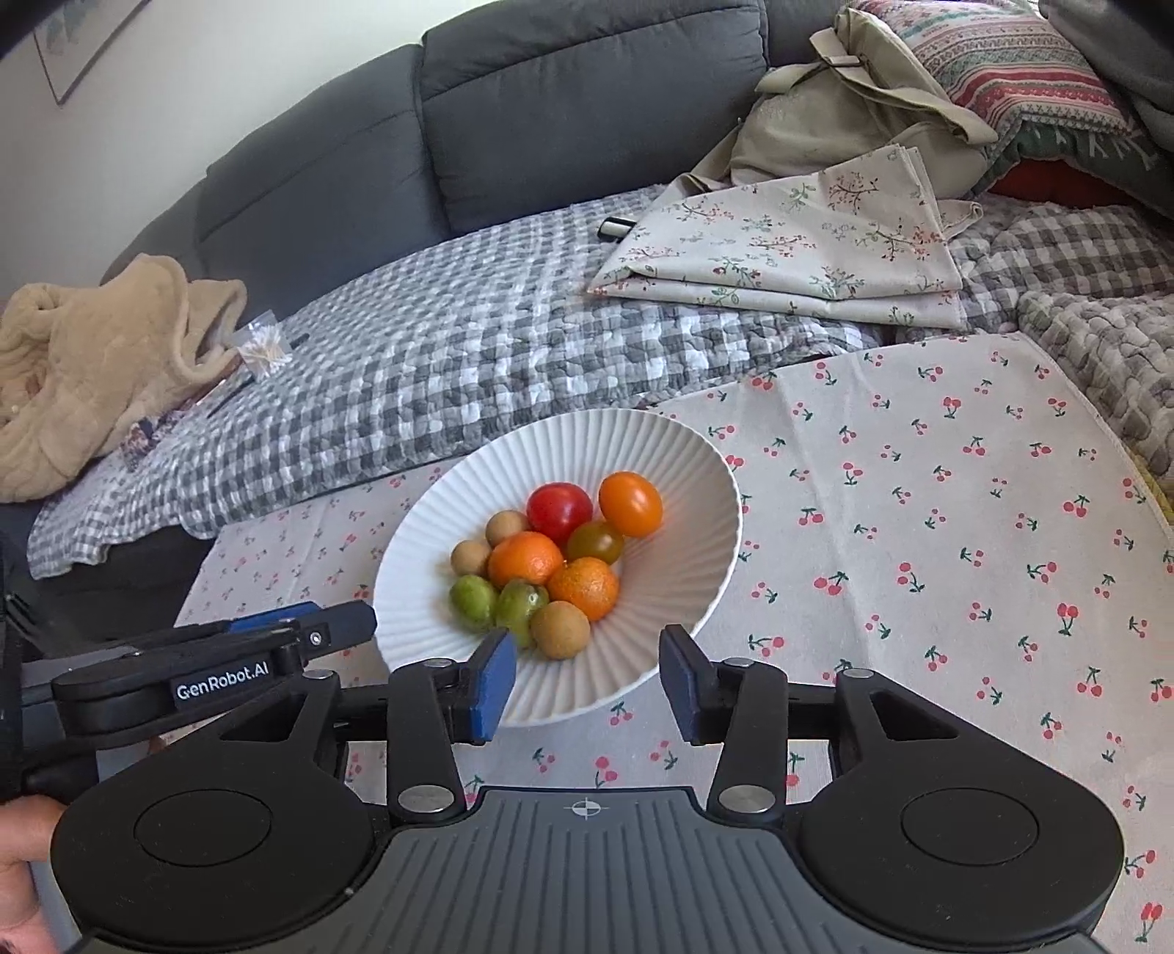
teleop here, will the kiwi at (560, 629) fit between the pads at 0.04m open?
yes
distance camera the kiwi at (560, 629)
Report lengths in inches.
9.9in
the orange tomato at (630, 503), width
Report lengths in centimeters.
3.4cm
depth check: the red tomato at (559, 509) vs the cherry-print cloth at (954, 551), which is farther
the red tomato
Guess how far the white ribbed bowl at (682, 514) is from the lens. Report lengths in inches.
11.5in
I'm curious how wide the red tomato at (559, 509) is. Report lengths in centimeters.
3.6cm
